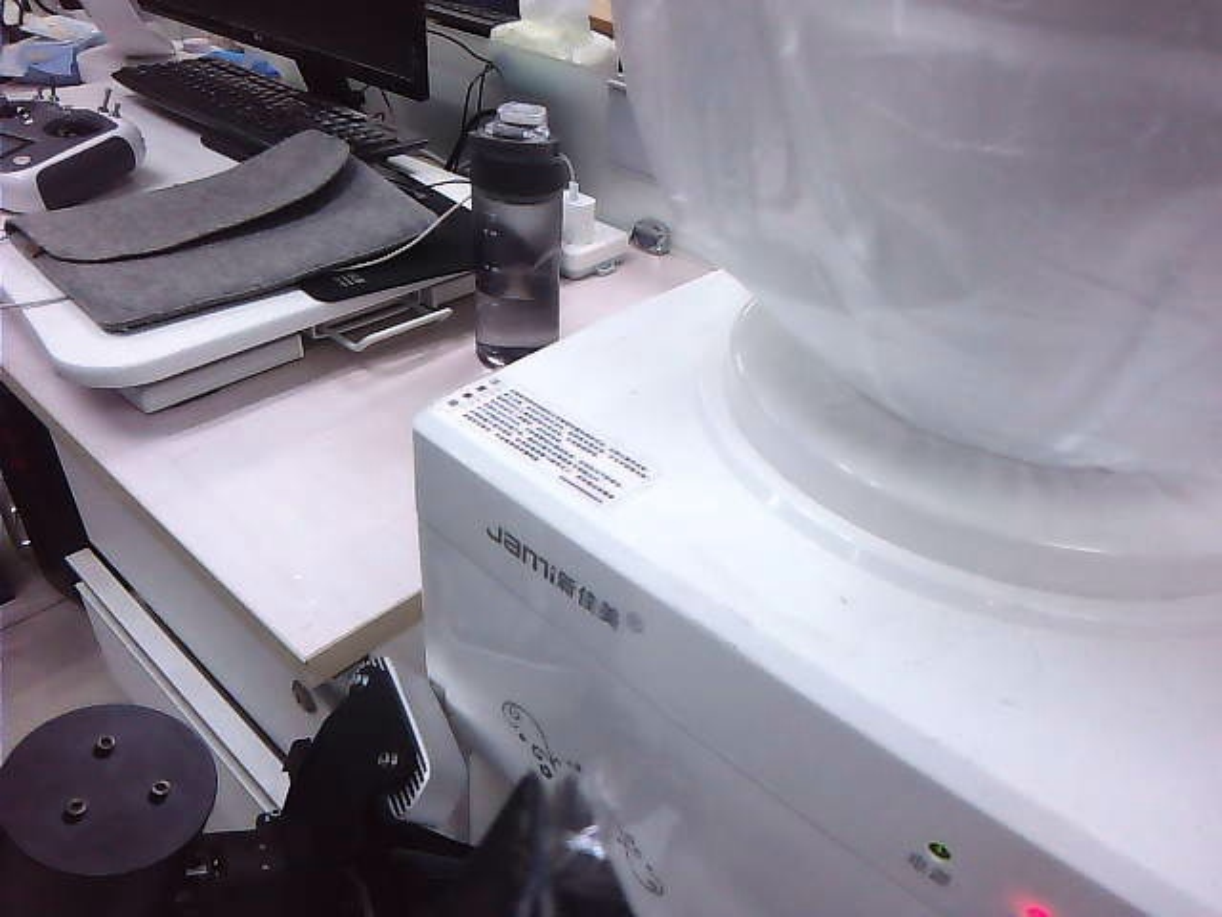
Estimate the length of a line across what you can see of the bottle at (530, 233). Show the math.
Actual size ≈ 6.5 cm
Endpoints: (477, 235), (561, 233)
Size in the image = √((561 − 477)² + (235 − 233)²) = 84 px
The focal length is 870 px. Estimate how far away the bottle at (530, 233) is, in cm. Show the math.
Depth = focal length × actual size / size in the image = 870 × 6.5 / 84 = 67.3 cm
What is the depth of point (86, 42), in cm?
129.5
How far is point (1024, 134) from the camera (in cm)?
15.9
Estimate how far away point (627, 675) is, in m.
0.266
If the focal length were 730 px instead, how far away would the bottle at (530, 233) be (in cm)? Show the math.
Depth = focal length × actual size / size in the image = 730 × 6.5 / 84 = 56.5 cm
